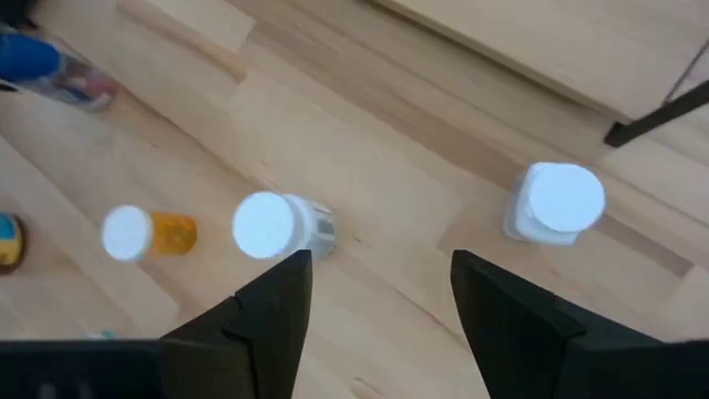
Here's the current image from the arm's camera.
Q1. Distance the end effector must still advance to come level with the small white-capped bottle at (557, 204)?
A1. About 9.1 cm.

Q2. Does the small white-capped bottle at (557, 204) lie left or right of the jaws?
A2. The small white-capped bottle at (557, 204)? right.

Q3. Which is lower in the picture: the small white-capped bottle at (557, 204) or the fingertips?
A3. The fingertips are lower in the picture.

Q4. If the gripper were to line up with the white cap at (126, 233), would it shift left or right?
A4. Looks like left.

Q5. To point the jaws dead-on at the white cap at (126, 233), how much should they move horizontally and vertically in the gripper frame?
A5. Shift 19.4 cm left and 7.0 cm down.

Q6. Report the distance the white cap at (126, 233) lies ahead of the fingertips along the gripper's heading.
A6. Around 16.7 cm forward.

